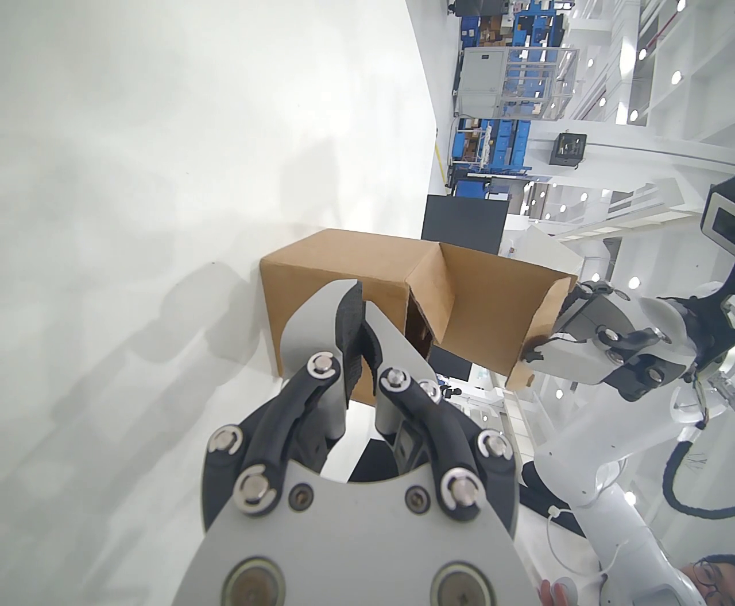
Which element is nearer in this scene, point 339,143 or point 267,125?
point 267,125

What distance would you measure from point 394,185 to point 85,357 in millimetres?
341

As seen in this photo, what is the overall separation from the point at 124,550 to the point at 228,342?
93 millimetres

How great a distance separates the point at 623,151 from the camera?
6.07 m

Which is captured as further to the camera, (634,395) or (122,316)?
(634,395)

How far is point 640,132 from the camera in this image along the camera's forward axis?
5744 millimetres

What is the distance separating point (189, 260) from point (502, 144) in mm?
8339

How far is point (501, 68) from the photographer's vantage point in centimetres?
472.6

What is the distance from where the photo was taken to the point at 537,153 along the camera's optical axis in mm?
6707

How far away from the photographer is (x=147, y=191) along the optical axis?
0.09 m

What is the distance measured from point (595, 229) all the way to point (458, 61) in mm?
5976

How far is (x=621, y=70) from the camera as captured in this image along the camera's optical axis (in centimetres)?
554.8

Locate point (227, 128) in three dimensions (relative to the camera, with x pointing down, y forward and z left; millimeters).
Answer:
(-75, 111, 55)

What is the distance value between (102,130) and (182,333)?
7.2 cm

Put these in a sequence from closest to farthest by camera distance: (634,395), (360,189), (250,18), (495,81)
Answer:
1. (250,18)
2. (634,395)
3. (360,189)
4. (495,81)

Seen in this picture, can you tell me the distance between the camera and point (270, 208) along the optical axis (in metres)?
0.15

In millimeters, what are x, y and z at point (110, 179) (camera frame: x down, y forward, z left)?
(-38, 77, 74)

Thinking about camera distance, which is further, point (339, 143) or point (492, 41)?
point (492, 41)

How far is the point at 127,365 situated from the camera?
0.303ft

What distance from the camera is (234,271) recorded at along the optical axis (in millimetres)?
131

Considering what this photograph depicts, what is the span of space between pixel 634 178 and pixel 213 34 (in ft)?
32.00

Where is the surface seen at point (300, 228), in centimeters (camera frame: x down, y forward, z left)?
(-5.1, 17.7, 3.8)

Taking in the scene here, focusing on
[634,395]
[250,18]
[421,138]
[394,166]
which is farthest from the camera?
[421,138]
